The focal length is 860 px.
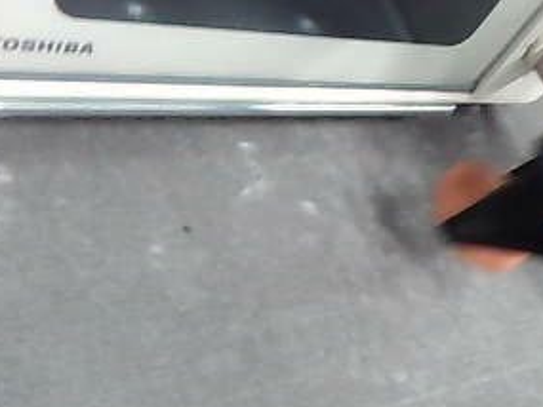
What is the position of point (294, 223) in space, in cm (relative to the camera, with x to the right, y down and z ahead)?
(1.2, 1.0, 44.8)

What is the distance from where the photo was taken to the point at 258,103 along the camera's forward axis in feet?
1.49

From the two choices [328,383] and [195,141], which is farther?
[195,141]

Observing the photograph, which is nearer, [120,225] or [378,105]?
[120,225]

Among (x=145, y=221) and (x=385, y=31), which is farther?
(x=385, y=31)

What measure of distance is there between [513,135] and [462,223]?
0.16 metres

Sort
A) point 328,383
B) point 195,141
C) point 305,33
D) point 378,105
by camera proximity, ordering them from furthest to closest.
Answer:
point 378,105 → point 195,141 → point 305,33 → point 328,383

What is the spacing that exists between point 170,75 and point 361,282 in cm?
13.6

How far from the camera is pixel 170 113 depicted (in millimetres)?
444

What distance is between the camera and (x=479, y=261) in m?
0.47

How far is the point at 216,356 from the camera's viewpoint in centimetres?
38.2

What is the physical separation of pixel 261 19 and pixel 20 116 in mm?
116

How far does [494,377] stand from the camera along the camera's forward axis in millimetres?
443

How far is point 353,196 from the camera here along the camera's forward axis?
0.48m

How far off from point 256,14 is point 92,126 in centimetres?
9.5

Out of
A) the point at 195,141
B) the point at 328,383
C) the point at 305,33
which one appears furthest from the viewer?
the point at 195,141

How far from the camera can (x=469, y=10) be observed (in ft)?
1.49

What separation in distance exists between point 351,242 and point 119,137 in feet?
0.41

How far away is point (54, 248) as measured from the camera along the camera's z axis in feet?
1.25

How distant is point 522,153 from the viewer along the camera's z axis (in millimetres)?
574

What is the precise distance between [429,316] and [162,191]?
150 mm

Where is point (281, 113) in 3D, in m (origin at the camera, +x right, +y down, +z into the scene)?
(0.006, -0.048, 0.475)

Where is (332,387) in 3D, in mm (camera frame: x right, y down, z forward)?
(27, 85, 396)
